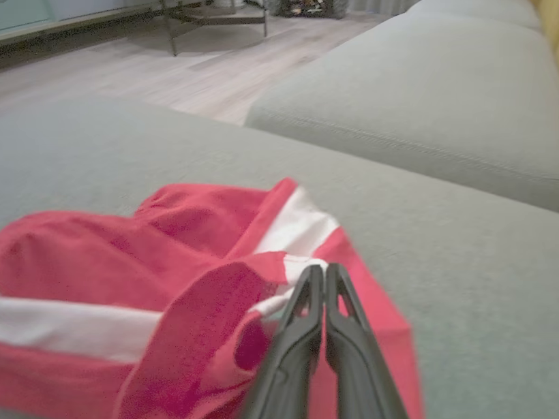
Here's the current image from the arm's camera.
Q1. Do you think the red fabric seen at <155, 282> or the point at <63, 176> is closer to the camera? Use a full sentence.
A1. Looking at the red fabric seen at <155, 282> and the point at <63, 176>, what sits nearer the lens is the red fabric seen at <155, 282>.

